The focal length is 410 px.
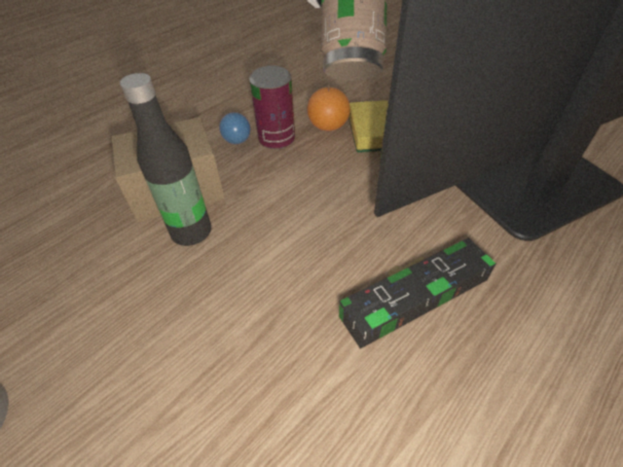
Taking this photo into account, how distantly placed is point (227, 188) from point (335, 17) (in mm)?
329

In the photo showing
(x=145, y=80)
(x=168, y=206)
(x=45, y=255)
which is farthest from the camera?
(x=45, y=255)

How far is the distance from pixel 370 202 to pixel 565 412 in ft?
1.147

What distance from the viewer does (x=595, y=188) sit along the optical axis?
61.4 centimetres

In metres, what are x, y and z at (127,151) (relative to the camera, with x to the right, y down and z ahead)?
(-0.259, -0.116, 0.573)

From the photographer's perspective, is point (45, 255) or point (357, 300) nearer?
point (357, 300)

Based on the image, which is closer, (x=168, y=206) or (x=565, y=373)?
(x=565, y=373)

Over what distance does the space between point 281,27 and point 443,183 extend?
2.437ft

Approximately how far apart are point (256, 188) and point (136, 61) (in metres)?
0.533

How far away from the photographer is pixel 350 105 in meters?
0.739

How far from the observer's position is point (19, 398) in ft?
1.434

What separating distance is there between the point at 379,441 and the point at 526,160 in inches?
19.72

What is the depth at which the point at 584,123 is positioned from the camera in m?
0.513

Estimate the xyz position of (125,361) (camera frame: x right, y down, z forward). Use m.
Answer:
(-0.211, 0.145, 0.462)

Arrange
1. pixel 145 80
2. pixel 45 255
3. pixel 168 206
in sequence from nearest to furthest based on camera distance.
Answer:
pixel 145 80
pixel 168 206
pixel 45 255

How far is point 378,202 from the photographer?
47.1cm

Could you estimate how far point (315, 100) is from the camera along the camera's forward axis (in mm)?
696

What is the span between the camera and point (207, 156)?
1.848ft

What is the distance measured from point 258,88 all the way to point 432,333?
43.1 cm

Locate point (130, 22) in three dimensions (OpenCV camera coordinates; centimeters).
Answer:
(-47.7, -55.7, 107.7)

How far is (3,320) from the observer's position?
50.0 cm

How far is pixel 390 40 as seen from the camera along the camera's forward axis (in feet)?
3.199

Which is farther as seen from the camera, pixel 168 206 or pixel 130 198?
pixel 130 198
